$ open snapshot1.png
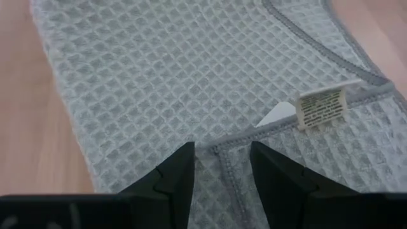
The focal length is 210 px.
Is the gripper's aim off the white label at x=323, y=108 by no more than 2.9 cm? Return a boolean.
false
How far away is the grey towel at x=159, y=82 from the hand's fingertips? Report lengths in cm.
5.9 cm
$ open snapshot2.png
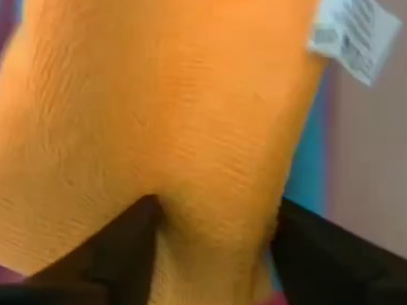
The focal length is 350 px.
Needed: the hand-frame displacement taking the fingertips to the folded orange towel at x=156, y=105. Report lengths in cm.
1.7 cm to the left / 3.4 cm up / 0.1 cm forward
